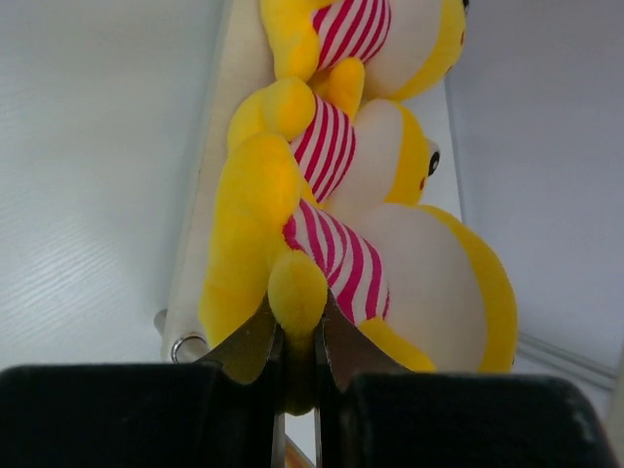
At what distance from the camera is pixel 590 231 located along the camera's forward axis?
51.4 centimetres

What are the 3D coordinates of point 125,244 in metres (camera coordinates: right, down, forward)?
(-0.161, 0.006, 0.328)

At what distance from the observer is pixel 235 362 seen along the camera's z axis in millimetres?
75

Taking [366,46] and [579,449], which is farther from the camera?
[366,46]

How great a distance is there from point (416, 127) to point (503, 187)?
34.5 centimetres

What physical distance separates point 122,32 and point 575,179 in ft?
1.772

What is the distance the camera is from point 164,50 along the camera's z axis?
0.312 m

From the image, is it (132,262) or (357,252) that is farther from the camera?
(132,262)

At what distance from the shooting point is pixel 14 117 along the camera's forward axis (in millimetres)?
265

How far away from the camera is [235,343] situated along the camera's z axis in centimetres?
8.7

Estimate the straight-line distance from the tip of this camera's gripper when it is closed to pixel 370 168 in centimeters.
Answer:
17.0

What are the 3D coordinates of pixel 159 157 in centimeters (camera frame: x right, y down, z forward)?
(-13.2, -6.9, 32.9)

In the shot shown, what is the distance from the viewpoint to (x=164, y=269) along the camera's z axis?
353 millimetres

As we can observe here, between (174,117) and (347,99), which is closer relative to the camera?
(347,99)

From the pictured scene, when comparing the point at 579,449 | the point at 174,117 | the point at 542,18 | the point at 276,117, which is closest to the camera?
the point at 579,449

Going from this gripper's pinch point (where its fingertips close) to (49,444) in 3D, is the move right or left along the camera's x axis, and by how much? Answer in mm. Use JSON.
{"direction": "left", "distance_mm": 17}

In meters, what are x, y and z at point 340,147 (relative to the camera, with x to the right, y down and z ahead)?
(0.021, -0.066, 0.281)

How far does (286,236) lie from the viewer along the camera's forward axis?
0.141 m

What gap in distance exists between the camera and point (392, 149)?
11.58 inches

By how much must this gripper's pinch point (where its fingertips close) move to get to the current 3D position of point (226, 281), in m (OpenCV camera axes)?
(-0.030, -0.003, 0.003)

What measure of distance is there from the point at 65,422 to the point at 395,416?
0.090 feet

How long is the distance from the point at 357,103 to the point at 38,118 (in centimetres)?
23.3

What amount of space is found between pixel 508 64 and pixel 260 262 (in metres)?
0.498

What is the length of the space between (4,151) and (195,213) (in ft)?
0.447

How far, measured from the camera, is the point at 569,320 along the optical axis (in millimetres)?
610

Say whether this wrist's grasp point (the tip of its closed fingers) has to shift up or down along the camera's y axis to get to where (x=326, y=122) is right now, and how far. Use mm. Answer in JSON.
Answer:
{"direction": "up", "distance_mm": 101}

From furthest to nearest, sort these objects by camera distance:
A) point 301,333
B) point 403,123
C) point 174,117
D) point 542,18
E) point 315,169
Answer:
point 542,18
point 174,117
point 403,123
point 315,169
point 301,333
